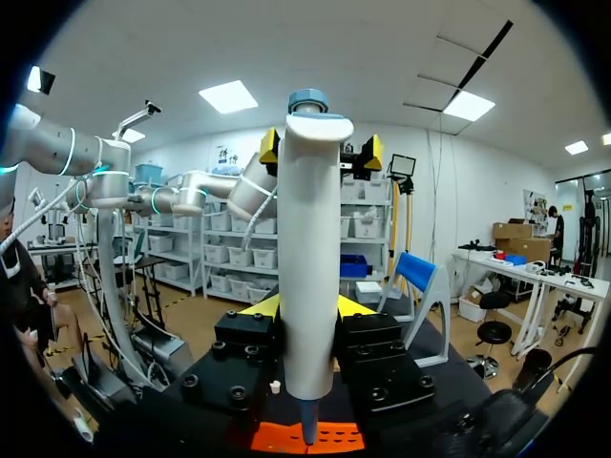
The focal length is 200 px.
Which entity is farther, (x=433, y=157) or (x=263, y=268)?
(x=433, y=157)

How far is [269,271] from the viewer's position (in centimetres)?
227.8

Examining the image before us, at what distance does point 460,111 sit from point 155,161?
5.447 metres

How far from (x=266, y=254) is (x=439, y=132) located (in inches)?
125.35

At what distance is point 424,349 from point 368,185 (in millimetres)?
1911

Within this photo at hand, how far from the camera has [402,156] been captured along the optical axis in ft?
5.910

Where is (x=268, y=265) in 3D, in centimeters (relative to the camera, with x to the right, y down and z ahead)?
(-48.5, 50.7, 232.0)

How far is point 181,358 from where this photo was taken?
840 mm

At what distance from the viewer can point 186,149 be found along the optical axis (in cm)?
307.5

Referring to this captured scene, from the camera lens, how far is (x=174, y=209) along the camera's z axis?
0.694 meters

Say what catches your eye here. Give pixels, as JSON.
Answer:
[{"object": "white pipette", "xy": [311, 239]}]

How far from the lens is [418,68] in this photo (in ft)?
4.353

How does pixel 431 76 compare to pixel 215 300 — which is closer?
pixel 431 76

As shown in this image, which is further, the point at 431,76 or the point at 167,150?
the point at 167,150

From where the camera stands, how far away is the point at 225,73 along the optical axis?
1.578 m

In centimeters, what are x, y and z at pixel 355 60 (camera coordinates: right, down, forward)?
(44.1, -155.7, 142.9)

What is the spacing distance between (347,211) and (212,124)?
250.3 centimetres

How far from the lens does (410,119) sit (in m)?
2.384
